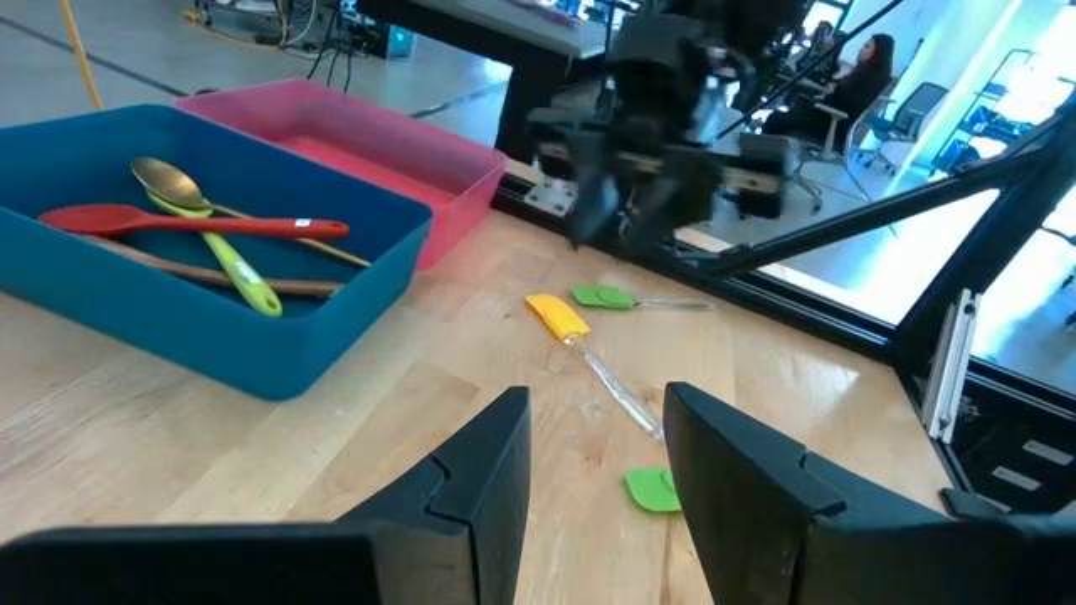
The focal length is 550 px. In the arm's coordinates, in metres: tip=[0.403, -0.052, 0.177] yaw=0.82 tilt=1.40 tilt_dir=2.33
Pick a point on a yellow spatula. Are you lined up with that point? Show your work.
Yellow spatula: pixel (565, 325)
Going straight down, the gripper lands: below the picture
Gap right in the picture ≈ 0.061 m
Gap up in the picture ≈ 0.296 m
Picture right, in the arm's axes = (cos(yaw), sin(yaw)) = (cos(0.82), sin(0.82)) = (0.682, 0.731)
Picture up, in the arm's axes = (-sin(yaw), cos(yaw)) = (-0.731, 0.682)
Move = gap right × picture right + gap up × picture up = 0.061 × (0.682, 0.731) + 0.296 × (-0.731, 0.682) = (-0.175, 0.246) m
Goal = tip + move = (0.403, -0.052) + (-0.175, 0.246) = (0.228, 0.194) m
Length of the move = √((-0.175)² + 0.246²) = 0.302 m
Lined up (within 0.02 m)? 0.302 ≥ 0.02, so no
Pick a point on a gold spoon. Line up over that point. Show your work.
Gold spoon: pixel (158, 175)
Going straight down, the gripper lands: below the picture
Gap right in the picture ≈ -0.273 m
Gap up in the picture ≈ 0.323 m
Picture right, in the arm's axes = (cos(yaw), sin(yaw)) = (cos(0.82), sin(0.82)) = (0.682, 0.731)
Picture up, in the arm's axes = (-sin(yaw), cos(yaw)) = (-0.731, 0.682)
Move = gap right × picture right + gap up × picture up = -0.273 × (0.682, 0.731) + 0.323 × (-0.731, 0.682) = (-0.422, 0.021) m
Goal = tip + move = (0.403, -0.052) + (-0.422, 0.021) = (-0.019, -0.031) m
Length of the move = √((-0.422)² + 0.021²) = 0.423 m
Lined up to begin with (within 0.02 m)? 0.423 ≥ 0.02, so no
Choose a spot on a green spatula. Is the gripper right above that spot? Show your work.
Green spatula: pixel (607, 296)
Going straight down, the gripper lands: below the picture
Gap right in the picture ≈ 0.105 m
Gap up in the picture ≈ 0.363 m
Picture right, in the arm's axes = (cos(yaw), sin(yaw)) = (cos(0.82), sin(0.82)) = (0.682, 0.731)
Picture up, in the arm's axes = (-sin(yaw), cos(yaw)) = (-0.731, 0.682)
Move = gap right × picture right + gap up × picture up = 0.105 × (0.682, 0.731) + 0.363 × (-0.731, 0.682) = (-0.194, 0.324) m
Goal = tip + move = (0.403, -0.052) + (-0.194, 0.324) = (0.209, 0.272) m
Length of the move = √((-0.194)² + 0.324²) = 0.378 m
Lined up (within 0.02 m)? 0.378 ≥ 0.02, so no
